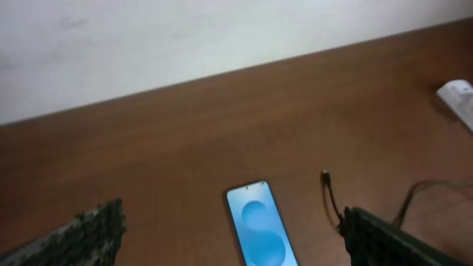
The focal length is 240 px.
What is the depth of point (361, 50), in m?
0.608
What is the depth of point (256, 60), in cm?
54.2
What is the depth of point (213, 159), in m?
0.438
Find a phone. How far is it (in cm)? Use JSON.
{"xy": [267, 250], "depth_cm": 36.0}
